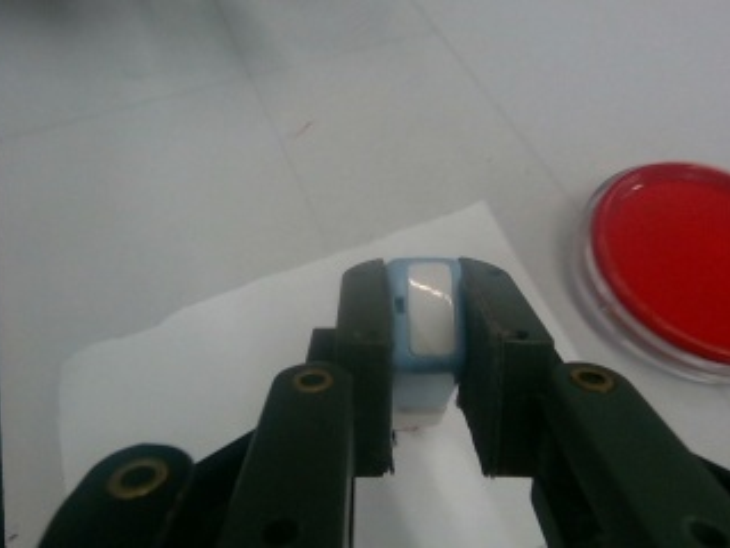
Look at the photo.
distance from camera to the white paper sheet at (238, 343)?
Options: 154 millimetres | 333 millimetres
154 millimetres
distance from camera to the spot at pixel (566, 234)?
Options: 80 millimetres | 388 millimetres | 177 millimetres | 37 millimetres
177 millimetres
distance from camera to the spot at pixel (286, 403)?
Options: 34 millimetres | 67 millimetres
67 millimetres
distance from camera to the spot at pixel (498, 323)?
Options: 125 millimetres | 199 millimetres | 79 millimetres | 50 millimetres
79 millimetres
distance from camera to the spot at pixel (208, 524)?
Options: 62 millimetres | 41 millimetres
62 millimetres
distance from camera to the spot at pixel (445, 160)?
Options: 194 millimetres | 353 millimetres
194 millimetres
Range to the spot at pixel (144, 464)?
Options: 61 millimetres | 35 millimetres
61 millimetres
